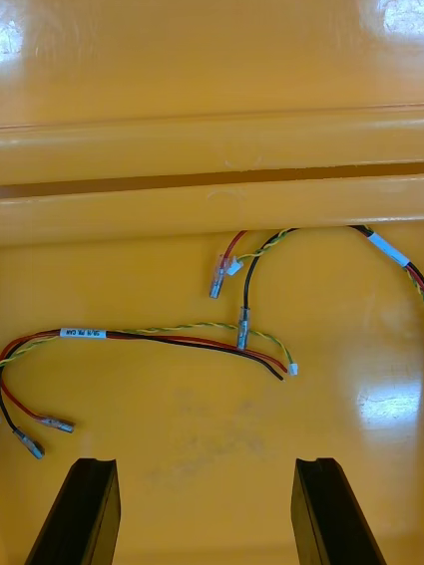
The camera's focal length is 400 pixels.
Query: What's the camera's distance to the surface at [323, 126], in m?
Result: Roughly 0.116 m from the viewpoint.
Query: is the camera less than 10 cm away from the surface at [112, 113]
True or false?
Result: false
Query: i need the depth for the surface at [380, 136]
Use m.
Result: 0.117 m or so.
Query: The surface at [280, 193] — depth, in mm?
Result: 121 mm from the camera.
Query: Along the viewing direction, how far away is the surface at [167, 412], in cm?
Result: Around 22.3 cm.
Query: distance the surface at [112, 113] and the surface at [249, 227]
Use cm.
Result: The distance is about 9.1 cm.
